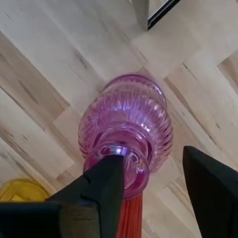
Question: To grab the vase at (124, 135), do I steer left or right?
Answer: left

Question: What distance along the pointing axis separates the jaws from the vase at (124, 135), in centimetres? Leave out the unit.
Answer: 0.6

